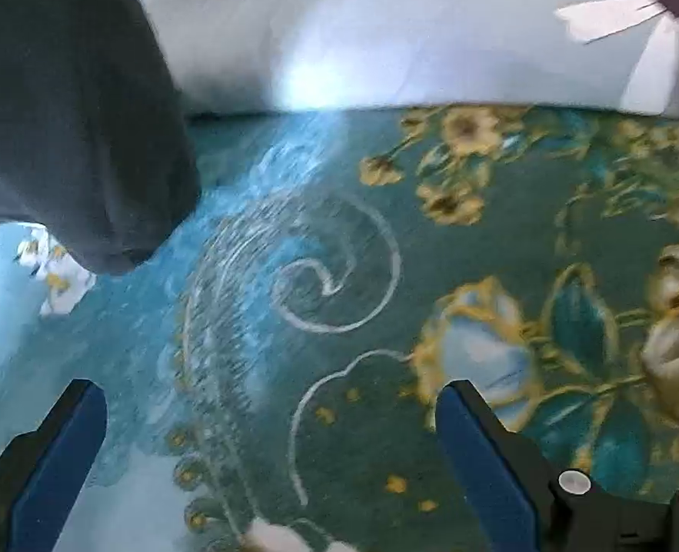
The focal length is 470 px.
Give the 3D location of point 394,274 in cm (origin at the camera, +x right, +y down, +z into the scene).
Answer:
(3.2, -0.1, 27.1)

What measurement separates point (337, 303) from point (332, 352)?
29 mm

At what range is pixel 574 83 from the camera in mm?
246

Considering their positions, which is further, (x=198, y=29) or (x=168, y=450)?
(x=198, y=29)

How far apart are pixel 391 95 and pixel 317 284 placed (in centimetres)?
13.3

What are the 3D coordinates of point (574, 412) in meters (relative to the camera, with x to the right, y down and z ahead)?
(0.118, 0.068, 0.208)

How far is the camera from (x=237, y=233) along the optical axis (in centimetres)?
31.4

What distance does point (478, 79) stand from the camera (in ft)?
0.90

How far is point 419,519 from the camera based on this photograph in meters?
0.21

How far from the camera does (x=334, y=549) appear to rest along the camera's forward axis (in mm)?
217

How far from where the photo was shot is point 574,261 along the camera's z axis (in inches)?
9.33

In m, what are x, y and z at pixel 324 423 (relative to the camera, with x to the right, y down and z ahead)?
(-0.007, 0.081, 0.249)

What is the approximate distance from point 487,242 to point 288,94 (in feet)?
0.58

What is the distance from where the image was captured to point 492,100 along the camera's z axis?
28.0 cm

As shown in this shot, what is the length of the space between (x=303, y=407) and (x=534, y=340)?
13.0 centimetres

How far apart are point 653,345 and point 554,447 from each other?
7.3cm

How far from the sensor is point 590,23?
241mm

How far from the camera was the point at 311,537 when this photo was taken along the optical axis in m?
0.22

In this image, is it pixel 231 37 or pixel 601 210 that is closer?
pixel 601 210

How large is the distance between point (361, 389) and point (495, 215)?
0.407 ft
